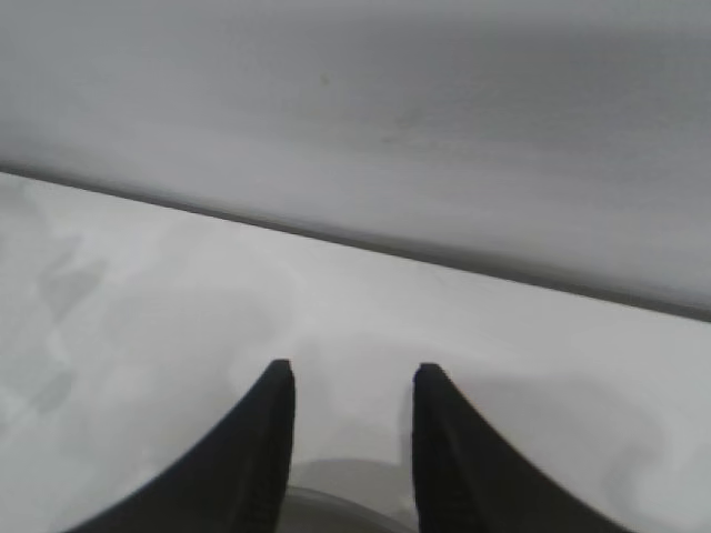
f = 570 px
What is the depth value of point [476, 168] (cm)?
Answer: 29.2cm
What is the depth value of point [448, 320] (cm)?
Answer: 31.1cm
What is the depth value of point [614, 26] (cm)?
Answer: 19.9cm
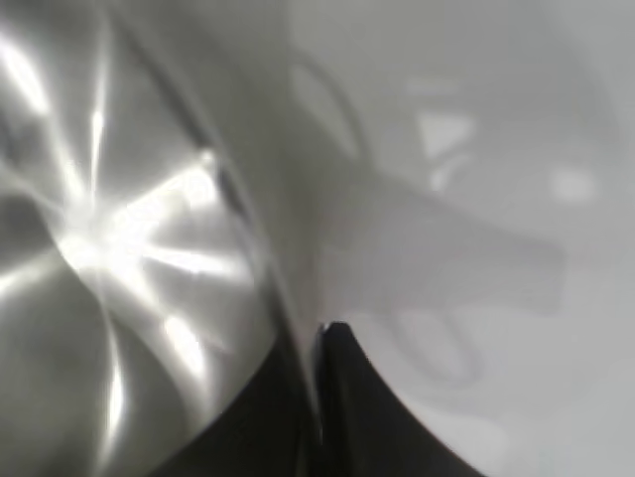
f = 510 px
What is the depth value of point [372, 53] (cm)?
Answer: 17.0cm
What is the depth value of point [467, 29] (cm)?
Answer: 15.8cm
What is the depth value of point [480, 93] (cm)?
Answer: 16.0cm
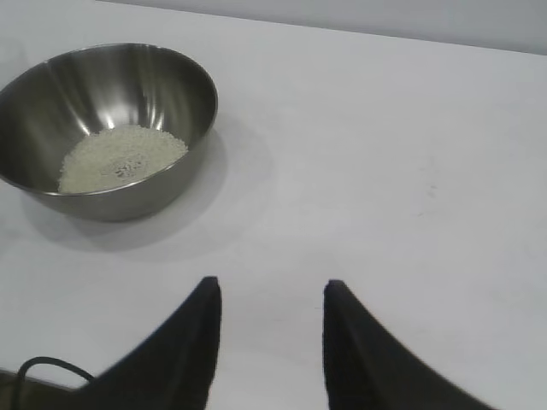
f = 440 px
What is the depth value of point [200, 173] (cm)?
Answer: 45.0cm
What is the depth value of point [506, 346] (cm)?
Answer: 33.2cm
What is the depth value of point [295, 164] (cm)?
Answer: 45.9cm
